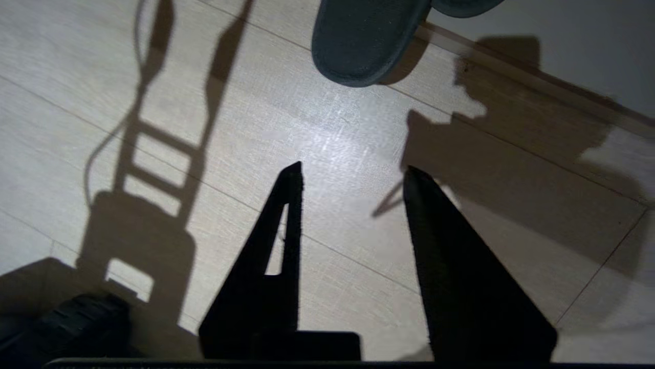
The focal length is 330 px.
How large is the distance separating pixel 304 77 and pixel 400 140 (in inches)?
5.05

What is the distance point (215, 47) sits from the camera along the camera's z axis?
38.7 cm

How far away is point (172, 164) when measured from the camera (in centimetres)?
43.0

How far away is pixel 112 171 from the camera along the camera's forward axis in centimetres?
45.1

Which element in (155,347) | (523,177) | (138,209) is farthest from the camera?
(155,347)

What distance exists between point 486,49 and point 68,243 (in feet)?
2.00

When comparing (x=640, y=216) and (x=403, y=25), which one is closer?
(x=403, y=25)

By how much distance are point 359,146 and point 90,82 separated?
0.36m

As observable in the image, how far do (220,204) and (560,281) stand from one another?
40.8 cm

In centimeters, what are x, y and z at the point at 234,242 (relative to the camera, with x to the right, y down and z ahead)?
(-12.6, 7.7, 43.6)

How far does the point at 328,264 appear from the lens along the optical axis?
414 millimetres

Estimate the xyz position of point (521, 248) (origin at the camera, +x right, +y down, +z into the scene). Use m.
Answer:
(0.210, 0.071, 0.364)

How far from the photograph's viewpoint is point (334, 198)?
0.40 meters

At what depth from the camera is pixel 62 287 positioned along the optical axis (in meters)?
0.51

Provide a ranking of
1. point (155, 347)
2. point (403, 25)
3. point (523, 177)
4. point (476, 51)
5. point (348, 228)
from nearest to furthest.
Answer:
point (403, 25)
point (476, 51)
point (523, 177)
point (348, 228)
point (155, 347)

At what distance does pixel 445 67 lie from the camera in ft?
1.12

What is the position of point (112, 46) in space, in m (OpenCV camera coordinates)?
(-0.274, -0.171, 0.413)

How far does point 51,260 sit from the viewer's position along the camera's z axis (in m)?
0.51

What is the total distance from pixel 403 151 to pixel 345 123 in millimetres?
72

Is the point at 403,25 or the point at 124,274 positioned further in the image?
the point at 124,274

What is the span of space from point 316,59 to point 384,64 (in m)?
0.06

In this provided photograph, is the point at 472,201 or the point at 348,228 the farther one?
the point at 348,228

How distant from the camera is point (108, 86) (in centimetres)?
42.6
